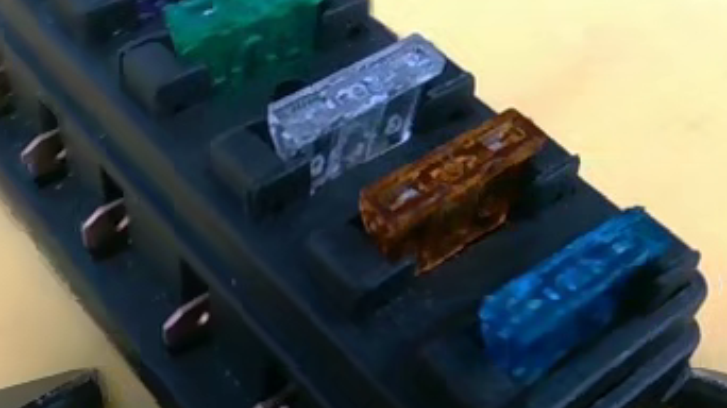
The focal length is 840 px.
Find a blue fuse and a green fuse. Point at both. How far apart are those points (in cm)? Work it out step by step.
Blue fuse: at (553, 307), depth ≈ 7.2 cm
Green fuse: at (247, 26), depth ≈ 9.2 cm
Gap across the image ≈ 4.2 cm
Depth gap = 9.2 - 7.2 = 2.0 cm
Straight-line distance = sqrt(gap across the image^2 + depth gap^2) = sqrt(4.2^2 + 2.0^2) = 4.7 cm
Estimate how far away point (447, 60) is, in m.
0.09
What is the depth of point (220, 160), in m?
0.08
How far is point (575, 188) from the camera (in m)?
0.09
